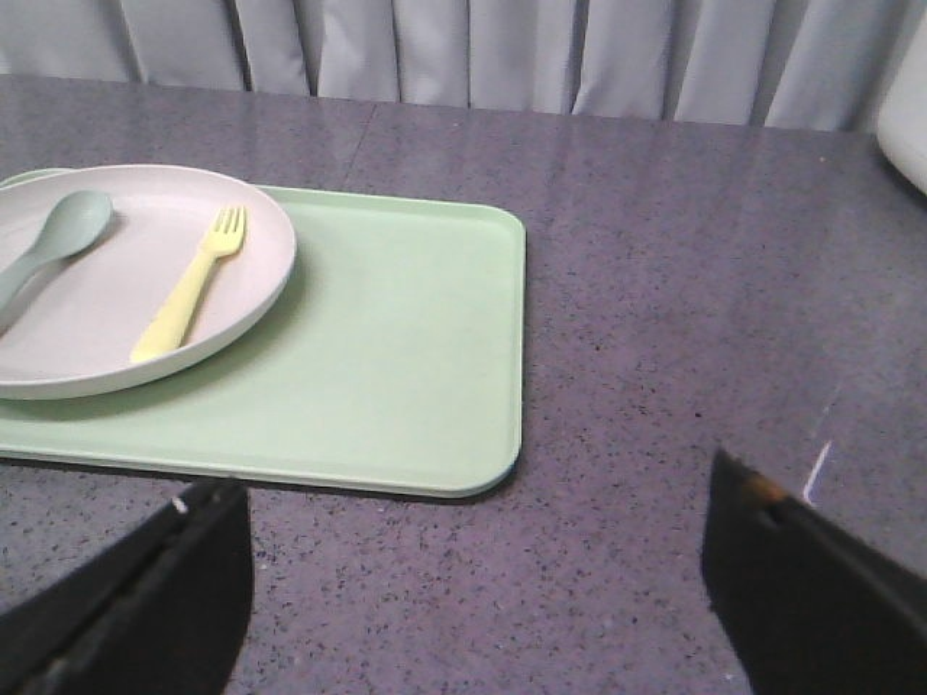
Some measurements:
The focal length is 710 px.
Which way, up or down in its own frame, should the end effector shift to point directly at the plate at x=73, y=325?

down

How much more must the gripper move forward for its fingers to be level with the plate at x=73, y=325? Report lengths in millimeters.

about 286 mm

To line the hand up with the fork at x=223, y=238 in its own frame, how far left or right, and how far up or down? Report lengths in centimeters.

16.4 cm to the left, 4.0 cm down

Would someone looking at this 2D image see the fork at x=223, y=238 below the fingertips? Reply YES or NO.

NO

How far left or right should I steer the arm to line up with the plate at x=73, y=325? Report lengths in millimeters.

225 mm to the left

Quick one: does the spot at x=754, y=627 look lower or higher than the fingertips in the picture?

lower

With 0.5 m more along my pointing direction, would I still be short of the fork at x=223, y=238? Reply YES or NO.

NO

